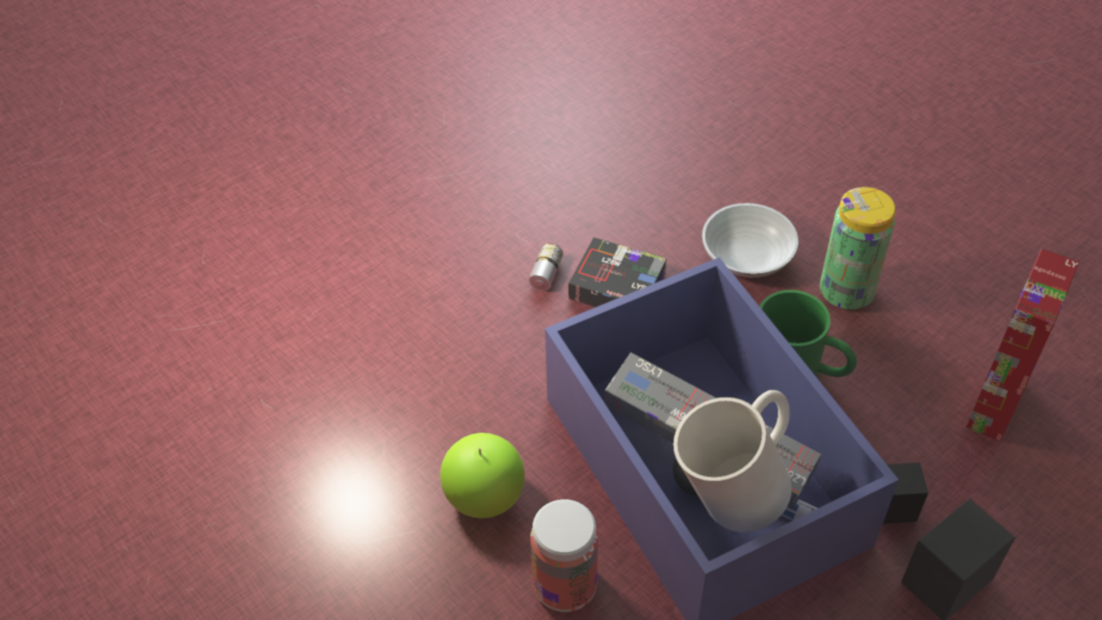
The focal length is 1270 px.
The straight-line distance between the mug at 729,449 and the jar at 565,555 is 187 mm.
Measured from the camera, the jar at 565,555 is 1096 mm away.
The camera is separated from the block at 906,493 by 1191 mm.
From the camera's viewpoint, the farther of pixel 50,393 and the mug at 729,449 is pixel 50,393.
